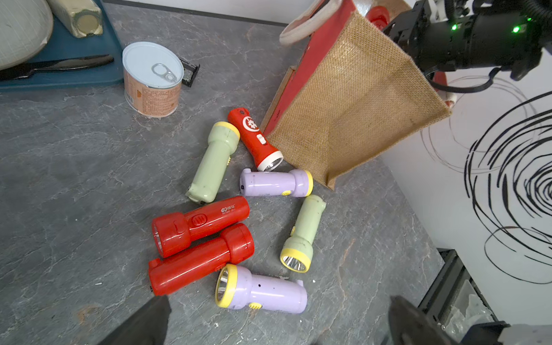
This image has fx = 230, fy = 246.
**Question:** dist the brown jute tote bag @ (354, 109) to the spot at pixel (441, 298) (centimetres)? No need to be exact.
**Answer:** 43 centimetres

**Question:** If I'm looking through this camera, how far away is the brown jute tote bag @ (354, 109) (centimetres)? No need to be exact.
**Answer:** 35 centimetres

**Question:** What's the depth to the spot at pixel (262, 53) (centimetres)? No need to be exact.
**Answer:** 54 centimetres

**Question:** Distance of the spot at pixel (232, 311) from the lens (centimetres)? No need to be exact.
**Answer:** 29 centimetres

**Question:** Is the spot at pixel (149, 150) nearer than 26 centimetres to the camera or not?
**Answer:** No

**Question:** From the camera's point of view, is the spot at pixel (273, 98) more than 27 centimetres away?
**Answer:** Yes

